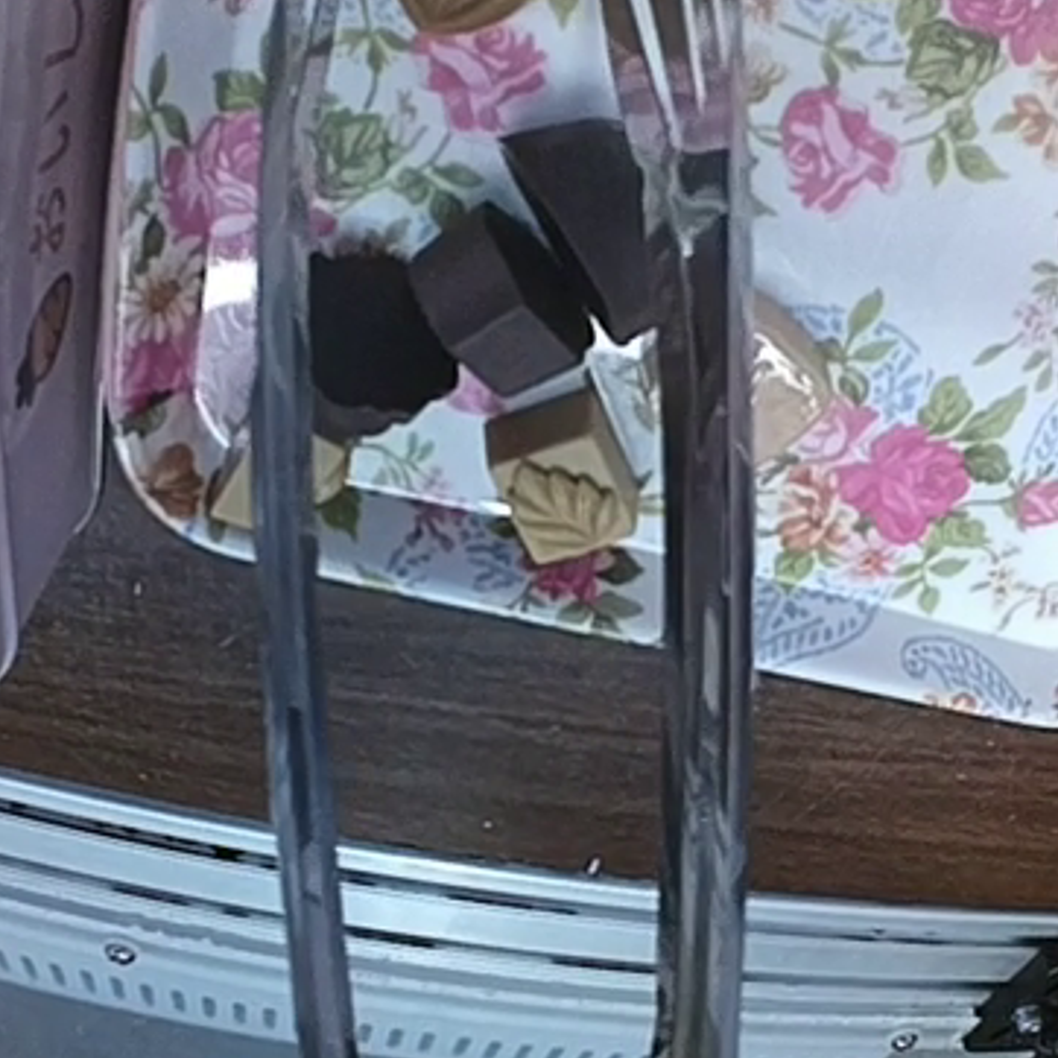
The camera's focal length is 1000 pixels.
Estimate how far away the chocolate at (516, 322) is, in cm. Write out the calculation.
Actual size ~ 2.5 cm
Endpoints: (443, 233), (559, 373)
Size in pixels = sqrt((559 - 443)**2 + (373 - 233)**2) = 182 px
Distance from the camera = focal length * actual size / size in pixels = 1000 * 2.5 / 182 = 13.7 cm
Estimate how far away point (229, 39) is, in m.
0.123
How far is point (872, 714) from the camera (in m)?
0.217
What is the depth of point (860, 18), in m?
0.117
